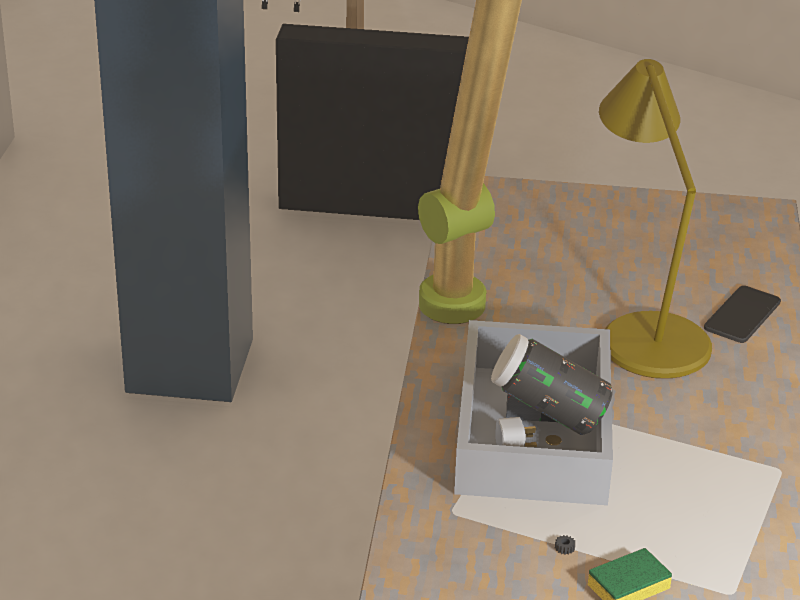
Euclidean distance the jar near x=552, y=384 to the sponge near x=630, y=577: 1 foot
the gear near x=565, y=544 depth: 7 feet
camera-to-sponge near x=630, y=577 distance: 7 feet
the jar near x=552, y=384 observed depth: 7 feet
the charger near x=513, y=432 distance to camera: 8 feet
